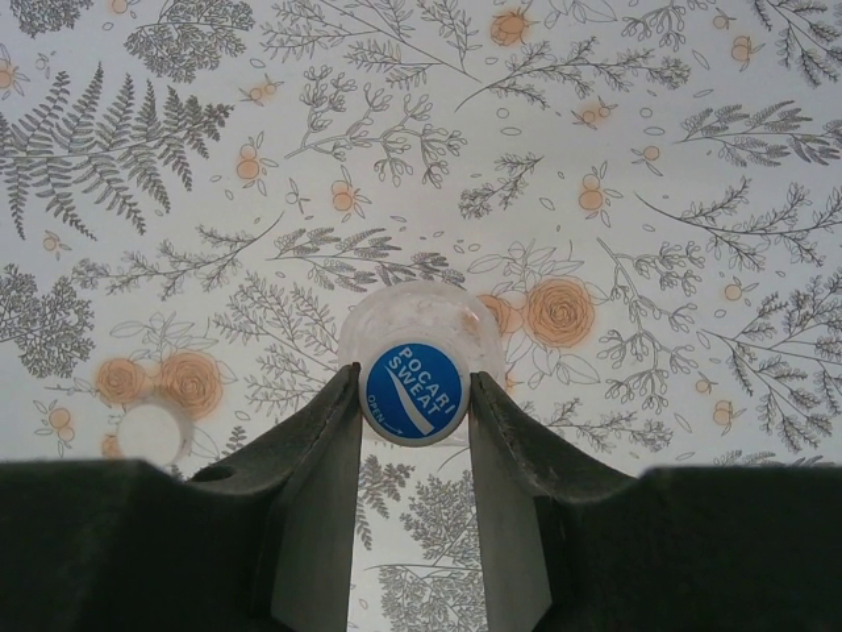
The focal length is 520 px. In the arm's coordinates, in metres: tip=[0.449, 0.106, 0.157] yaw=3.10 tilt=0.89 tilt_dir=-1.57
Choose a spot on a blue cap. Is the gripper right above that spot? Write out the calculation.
Blue cap: at (416, 395)
Where the gripper would land: (417, 380)
Gap right in the picture ~ 0.001 m
Gap up in the picture ~ -0.001 m
Picture right, in the arm's axes = (cos(yaw), sin(yaw)) = (cos(3.10), sin(3.10)) = (-0.999, 0.042)
Picture up, in the arm's axes = (-sin(yaw), cos(yaw)) = (-0.042, -0.999)
Move = gap right * picture right + gap up * picture up = 0.001 * (-0.999, 0.042) + (-0.001) * (-0.042, -0.999) = (-0.001, 0.001) m
Target = tip + move = (0.449, 0.106) + (-0.001, 0.001) = (0.448, 0.107) m
Length of the move = sqrt((-0.001)**2 + 0.001**2) = 0.001 m
Lined up (within 0.02 m)? 0.001 < 0.02, so yes
